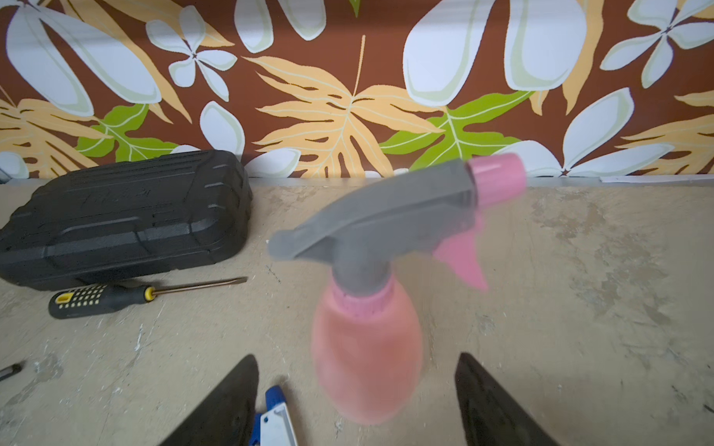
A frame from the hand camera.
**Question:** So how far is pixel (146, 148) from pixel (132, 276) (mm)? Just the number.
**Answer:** 226

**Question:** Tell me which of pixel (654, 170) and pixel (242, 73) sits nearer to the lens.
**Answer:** pixel (242, 73)

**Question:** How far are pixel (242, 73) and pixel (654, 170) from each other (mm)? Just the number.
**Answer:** 573

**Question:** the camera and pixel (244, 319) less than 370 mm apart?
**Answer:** yes

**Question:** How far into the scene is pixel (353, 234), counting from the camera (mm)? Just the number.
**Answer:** 91

